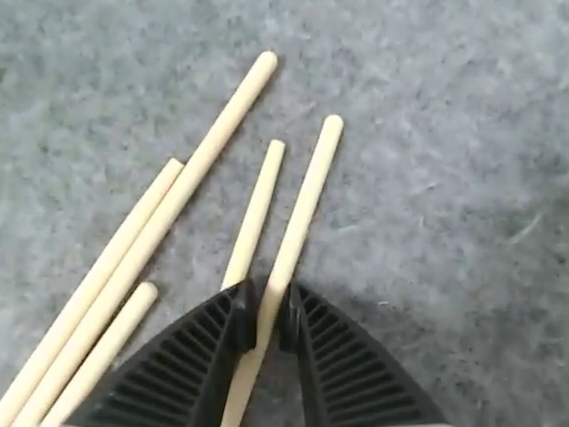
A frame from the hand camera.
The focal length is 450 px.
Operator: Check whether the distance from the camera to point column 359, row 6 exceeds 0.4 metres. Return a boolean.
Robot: False
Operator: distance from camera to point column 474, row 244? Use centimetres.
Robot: Approximately 13.3 centimetres.
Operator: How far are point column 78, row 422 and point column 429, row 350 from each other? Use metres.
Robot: Approximately 0.092 metres.
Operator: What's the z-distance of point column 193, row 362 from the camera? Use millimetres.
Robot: Approximately 95 millimetres.
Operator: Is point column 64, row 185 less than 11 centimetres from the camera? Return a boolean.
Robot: False
